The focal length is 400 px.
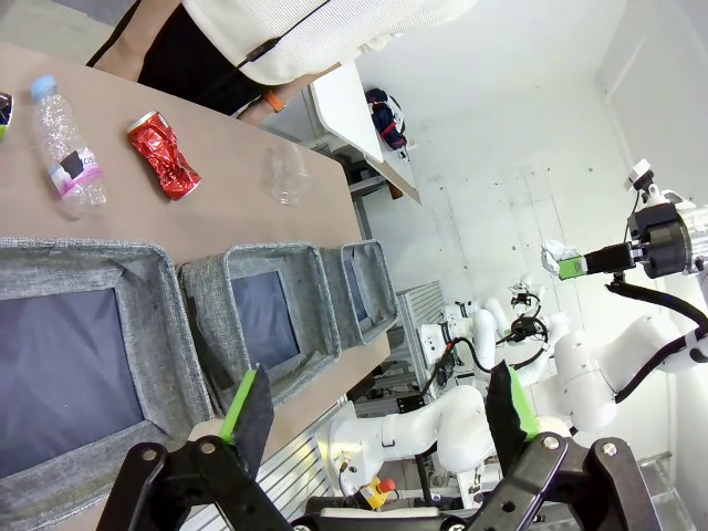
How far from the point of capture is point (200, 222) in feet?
1.882

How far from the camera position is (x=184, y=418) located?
40.9cm

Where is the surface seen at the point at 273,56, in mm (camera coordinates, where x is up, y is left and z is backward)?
(366, 145, -605)

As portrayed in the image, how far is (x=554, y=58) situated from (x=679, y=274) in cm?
203.8

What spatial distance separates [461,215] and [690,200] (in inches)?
81.74

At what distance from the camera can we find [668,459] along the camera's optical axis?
2.966 m

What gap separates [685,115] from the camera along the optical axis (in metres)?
1.744

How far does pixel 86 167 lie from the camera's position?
34.5 cm

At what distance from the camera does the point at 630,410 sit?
3182mm

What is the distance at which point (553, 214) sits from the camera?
336.2 cm

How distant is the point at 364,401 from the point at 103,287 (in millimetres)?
2020

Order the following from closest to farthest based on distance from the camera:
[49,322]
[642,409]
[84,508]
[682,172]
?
[84,508]
[49,322]
[682,172]
[642,409]

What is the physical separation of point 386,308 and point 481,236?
9.100 ft

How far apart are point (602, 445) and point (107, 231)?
0.501 m

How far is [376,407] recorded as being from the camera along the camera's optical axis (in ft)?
7.129

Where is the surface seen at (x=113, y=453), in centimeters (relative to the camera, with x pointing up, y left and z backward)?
(-19.0, 25.8, -33.5)

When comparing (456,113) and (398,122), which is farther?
(456,113)

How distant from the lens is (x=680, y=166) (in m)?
2.047

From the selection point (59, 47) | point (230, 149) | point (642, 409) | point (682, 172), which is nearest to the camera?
point (230, 149)

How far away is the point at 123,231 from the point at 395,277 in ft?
11.657

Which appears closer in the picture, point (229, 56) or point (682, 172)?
point (229, 56)

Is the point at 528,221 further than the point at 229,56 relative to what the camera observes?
Yes

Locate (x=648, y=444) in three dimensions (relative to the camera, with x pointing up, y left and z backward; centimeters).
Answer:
(-179.0, -301.5, -310.5)
